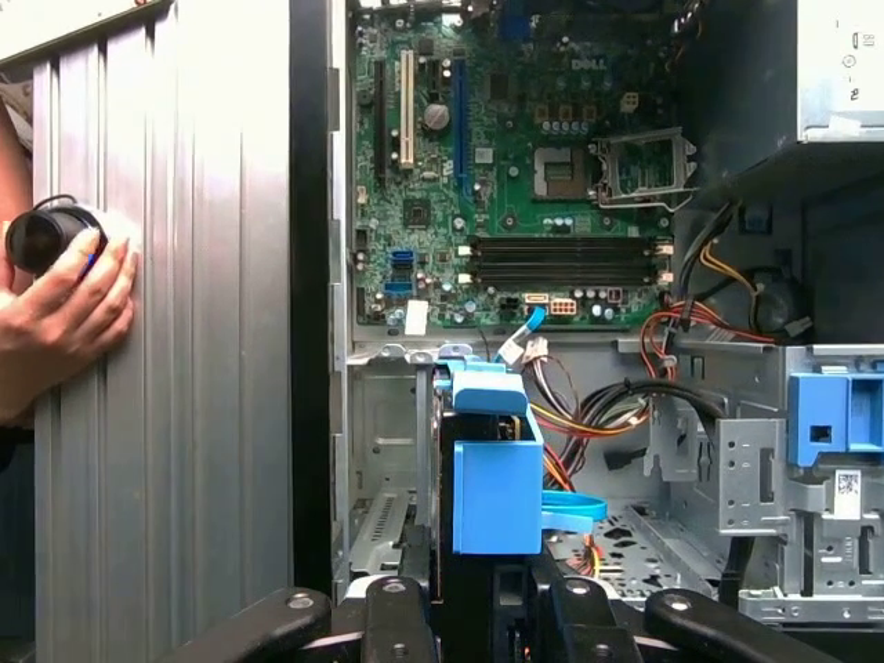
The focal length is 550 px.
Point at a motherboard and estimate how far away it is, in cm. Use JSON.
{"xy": [511, 138], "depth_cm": 41.6}
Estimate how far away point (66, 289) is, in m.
0.393
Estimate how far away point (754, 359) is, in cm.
30.3
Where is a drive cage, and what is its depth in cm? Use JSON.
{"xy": [808, 554], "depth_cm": 27.6}
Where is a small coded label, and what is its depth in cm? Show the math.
Location: (846, 489)
Endpoints: (847, 470), (847, 518)
Size in pixels = 518 - 470 = 48 px
Actual size ≈ 2.5 cm
Distance from the camera = focal length × actual size / size in pixels = 550 × 2.5 / 48 = 28.6 cm
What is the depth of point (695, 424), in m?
0.378
